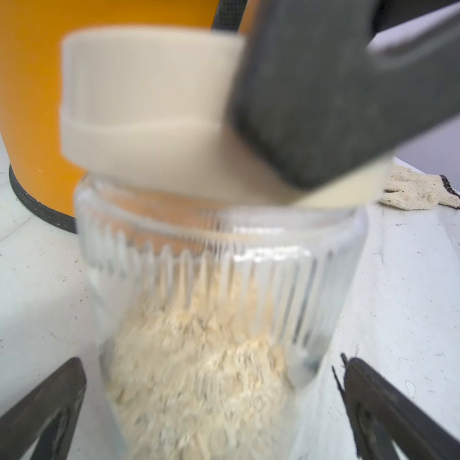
[request] how much the gripper must go left-right, up-down and front-back for touching the orange bin at (27, 99) in mm? Roughly is fine.
[reply] 119 millimetres to the left, 82 millimetres up, 115 millimetres forward.
